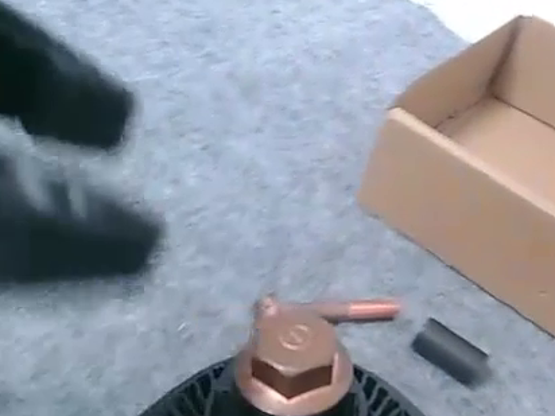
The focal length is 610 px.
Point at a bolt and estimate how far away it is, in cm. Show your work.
Position in the image: (294, 341)
Opposite edges: (288, 398), (300, 310)
Apparent size = sqrt((300 - 288)**2 + (398 - 310)**2) = 89 px
Real size ~ 1.8 cm
Depth = focal length * real size / apparent size = 610 * 1.8 / 89 = 12.3 cm
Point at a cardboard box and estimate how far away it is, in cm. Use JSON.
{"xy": [530, 135], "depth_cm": 44.0}
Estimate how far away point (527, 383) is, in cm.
30.4
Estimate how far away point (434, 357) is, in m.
0.293
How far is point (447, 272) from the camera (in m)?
0.339
